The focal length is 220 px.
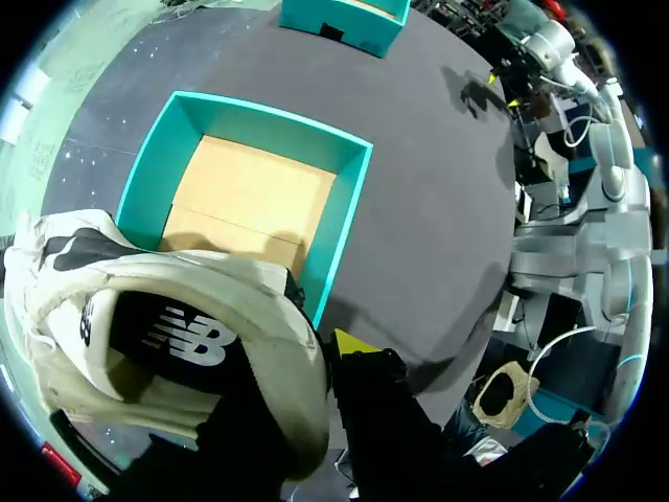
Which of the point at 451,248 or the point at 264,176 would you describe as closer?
the point at 264,176

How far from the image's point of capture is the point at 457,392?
1.661ft

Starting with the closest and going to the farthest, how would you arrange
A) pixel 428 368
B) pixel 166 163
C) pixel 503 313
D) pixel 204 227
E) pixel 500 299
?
pixel 166 163, pixel 204 227, pixel 428 368, pixel 500 299, pixel 503 313

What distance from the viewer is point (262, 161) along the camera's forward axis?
362mm

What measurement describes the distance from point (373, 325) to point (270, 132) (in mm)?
398

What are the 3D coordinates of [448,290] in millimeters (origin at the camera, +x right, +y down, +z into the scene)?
(293, 96, 472)

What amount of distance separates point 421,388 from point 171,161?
74.3 cm

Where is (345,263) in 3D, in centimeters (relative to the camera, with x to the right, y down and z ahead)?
(3.3, 2.3, 40.7)

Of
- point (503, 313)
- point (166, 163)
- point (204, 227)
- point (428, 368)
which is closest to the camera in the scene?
point (166, 163)

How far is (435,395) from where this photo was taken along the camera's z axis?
48.2 centimetres

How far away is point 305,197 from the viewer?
0.38 meters

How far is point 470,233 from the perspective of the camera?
488mm

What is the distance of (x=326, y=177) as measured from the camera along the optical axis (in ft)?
1.28

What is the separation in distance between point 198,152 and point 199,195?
0.09 metres

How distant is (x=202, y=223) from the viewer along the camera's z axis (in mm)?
338

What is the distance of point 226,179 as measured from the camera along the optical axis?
13.62 inches

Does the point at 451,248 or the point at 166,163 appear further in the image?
the point at 451,248

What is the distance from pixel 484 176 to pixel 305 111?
0.53 m

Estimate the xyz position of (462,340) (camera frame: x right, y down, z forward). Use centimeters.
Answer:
(37.4, 24.9, 49.4)

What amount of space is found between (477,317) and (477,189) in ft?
1.18

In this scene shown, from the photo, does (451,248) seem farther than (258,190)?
Yes

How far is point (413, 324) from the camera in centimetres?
44.9

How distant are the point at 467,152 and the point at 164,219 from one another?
74.2 centimetres
